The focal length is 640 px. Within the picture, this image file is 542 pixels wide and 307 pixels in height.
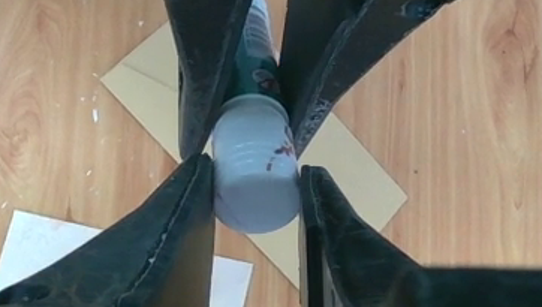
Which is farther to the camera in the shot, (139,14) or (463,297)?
(139,14)

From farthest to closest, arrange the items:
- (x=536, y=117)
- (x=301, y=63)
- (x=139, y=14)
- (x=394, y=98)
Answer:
1. (x=536, y=117)
2. (x=394, y=98)
3. (x=139, y=14)
4. (x=301, y=63)

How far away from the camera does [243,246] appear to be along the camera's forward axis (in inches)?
18.00

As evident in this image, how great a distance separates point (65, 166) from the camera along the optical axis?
0.420 meters

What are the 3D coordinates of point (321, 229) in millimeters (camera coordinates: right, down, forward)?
(8, 12, 103)

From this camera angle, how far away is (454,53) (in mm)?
523

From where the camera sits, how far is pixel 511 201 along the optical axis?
533 mm

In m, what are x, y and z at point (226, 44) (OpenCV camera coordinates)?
(-0.009, -0.022, 0.128)

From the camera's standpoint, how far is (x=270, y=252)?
462 mm

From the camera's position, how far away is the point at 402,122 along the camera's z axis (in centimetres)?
50.3

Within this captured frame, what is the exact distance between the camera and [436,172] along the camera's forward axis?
0.511 meters

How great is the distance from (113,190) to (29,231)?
5.7 centimetres

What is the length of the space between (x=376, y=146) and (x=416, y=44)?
92 mm

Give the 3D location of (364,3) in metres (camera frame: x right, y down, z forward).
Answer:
(0.017, -0.027, 0.116)

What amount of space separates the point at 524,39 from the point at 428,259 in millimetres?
210

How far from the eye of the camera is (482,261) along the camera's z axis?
0.521 metres

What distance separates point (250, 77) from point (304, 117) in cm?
1.7

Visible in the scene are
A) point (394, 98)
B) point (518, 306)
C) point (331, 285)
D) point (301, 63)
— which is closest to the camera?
point (518, 306)

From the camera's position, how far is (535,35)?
551mm

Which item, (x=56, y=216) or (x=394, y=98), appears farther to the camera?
(x=394, y=98)

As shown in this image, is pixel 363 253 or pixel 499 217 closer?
pixel 363 253

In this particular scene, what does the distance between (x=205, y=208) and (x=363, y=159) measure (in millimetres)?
366

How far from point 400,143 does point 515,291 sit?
0.476 meters
